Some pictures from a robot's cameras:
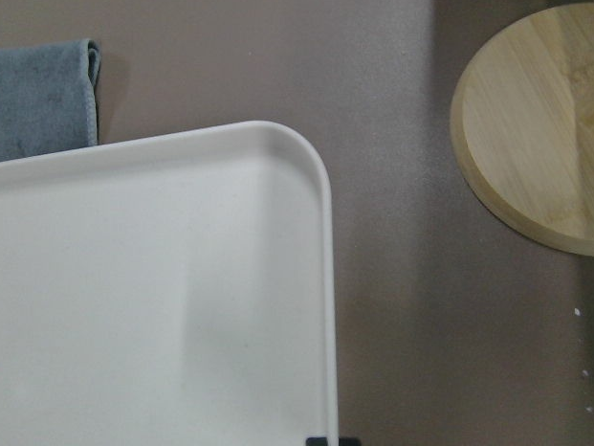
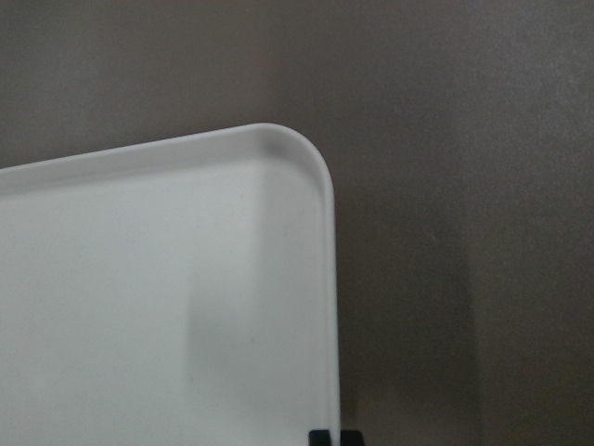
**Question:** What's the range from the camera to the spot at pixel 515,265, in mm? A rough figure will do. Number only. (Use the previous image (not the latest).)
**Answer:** 240

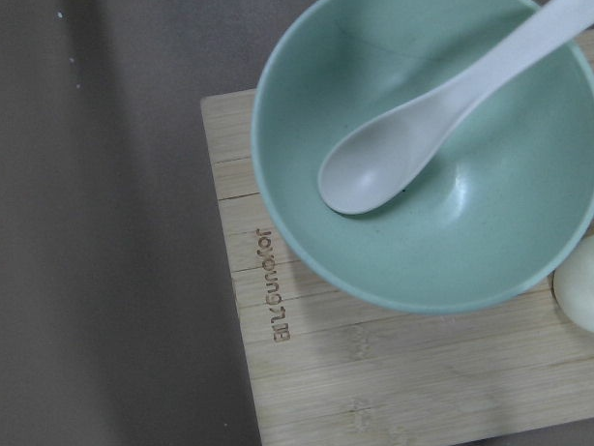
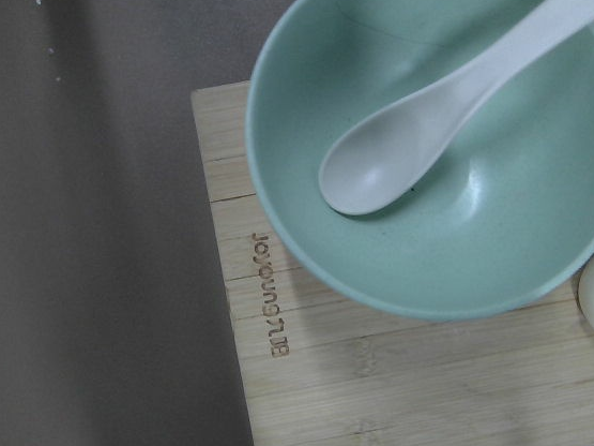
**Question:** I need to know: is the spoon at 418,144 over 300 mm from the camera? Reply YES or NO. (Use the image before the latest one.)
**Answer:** NO.

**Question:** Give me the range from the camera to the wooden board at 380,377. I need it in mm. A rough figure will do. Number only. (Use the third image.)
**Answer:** 276

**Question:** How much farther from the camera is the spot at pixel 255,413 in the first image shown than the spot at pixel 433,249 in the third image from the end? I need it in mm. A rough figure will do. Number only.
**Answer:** 40

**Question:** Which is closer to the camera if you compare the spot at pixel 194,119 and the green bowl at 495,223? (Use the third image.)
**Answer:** green bowl at 495,223

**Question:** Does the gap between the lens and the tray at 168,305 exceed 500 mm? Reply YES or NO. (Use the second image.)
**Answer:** NO.

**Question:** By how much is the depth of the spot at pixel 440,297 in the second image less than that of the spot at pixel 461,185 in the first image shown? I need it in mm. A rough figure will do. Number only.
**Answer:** 81

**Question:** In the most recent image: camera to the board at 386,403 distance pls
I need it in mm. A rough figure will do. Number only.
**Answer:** 277

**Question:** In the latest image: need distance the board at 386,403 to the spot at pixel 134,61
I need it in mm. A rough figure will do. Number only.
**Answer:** 244

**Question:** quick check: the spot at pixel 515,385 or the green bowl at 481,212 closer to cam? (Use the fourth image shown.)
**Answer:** green bowl at 481,212

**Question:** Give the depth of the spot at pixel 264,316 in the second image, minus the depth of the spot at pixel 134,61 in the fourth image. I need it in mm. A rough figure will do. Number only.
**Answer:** -96

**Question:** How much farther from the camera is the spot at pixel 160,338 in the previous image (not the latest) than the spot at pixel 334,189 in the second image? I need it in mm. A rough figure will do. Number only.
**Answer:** 83

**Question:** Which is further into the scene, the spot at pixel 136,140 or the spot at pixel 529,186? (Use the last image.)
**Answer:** spot at pixel 136,140

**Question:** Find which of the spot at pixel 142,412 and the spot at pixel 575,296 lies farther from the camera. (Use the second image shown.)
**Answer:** spot at pixel 142,412

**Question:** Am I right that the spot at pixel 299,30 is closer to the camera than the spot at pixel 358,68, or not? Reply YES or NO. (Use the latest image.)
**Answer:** YES.

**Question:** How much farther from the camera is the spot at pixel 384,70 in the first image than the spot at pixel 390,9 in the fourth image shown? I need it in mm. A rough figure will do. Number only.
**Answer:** 82

